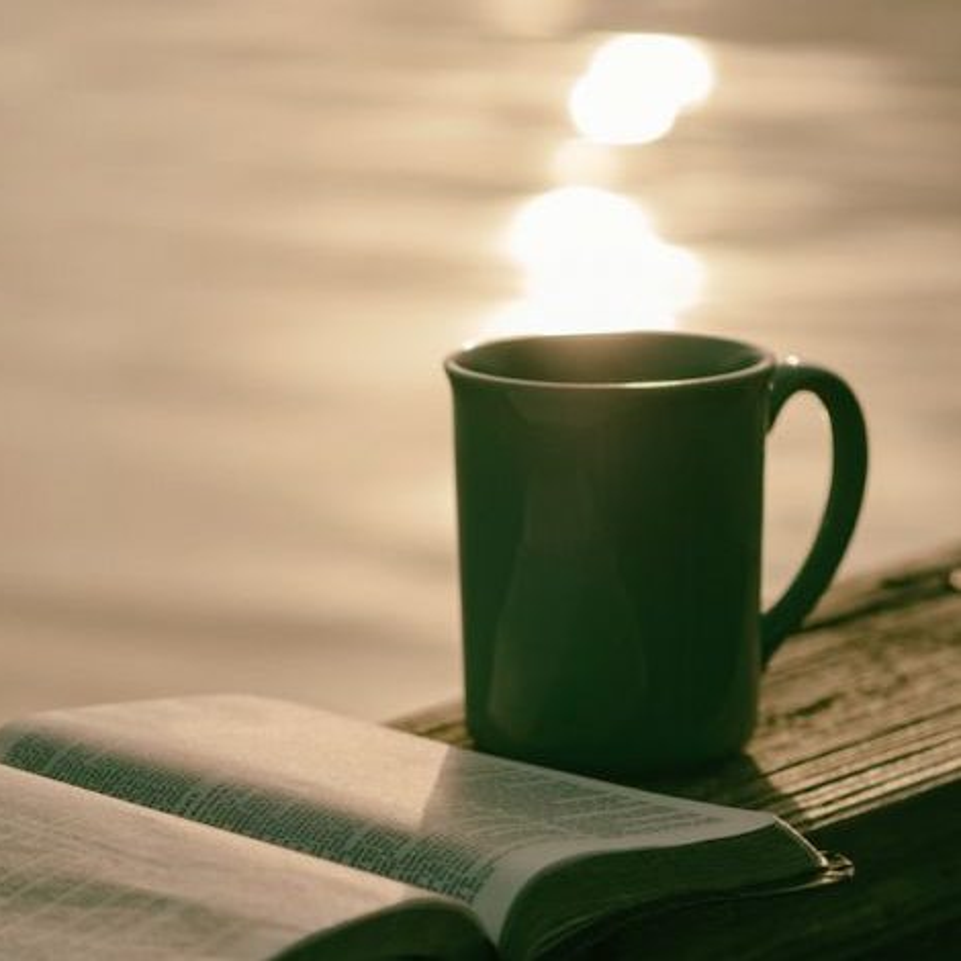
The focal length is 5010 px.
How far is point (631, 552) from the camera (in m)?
1.265
